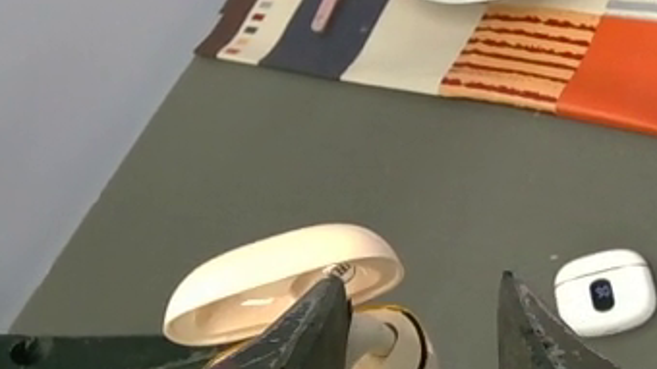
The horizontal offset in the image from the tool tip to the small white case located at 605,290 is 0.09 meters right.
